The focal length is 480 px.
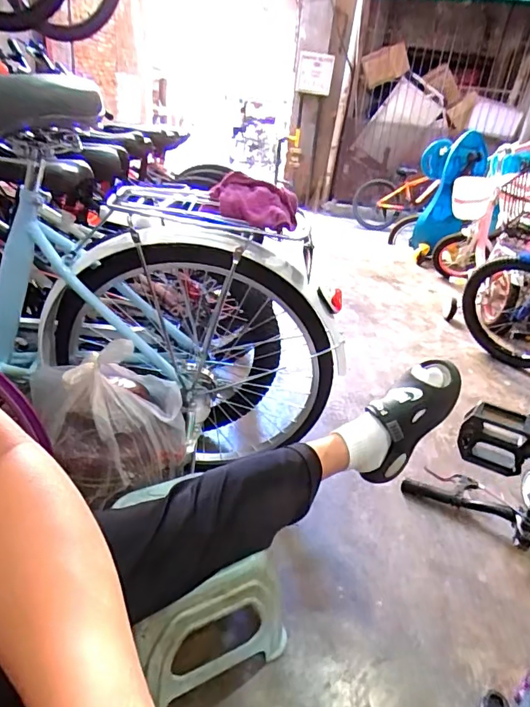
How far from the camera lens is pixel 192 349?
1023mm

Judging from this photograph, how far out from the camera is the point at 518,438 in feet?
2.072

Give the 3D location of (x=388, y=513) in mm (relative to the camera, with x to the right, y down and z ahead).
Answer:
(292, 376, 1120)

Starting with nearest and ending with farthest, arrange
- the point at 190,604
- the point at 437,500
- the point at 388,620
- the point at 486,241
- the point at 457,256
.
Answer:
the point at 190,604 → the point at 388,620 → the point at 437,500 → the point at 486,241 → the point at 457,256

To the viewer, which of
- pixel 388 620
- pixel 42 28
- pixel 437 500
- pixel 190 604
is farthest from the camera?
pixel 42 28

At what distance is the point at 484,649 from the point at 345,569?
0.879 feet

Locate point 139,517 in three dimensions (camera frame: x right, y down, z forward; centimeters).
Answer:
(-16.3, 21.2, 61.5)

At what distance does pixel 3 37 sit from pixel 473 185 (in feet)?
7.163

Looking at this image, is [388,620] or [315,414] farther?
[315,414]

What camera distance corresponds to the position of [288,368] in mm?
1507

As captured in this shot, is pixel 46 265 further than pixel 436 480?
No

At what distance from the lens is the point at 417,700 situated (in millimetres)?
753

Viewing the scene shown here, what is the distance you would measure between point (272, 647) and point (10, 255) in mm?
832

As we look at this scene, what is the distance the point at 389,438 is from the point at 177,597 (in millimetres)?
450

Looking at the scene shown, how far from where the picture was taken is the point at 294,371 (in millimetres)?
1507

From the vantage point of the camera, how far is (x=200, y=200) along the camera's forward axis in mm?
849

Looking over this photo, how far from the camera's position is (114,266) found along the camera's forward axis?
893 millimetres

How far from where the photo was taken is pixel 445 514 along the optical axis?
1.114 metres

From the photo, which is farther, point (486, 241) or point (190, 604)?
point (486, 241)

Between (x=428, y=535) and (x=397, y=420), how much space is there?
376mm

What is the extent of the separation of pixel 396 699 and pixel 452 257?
2.402 metres

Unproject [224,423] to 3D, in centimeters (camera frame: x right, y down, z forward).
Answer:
(-10.6, 18.3, 123.5)

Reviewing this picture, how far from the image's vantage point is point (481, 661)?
0.813 metres
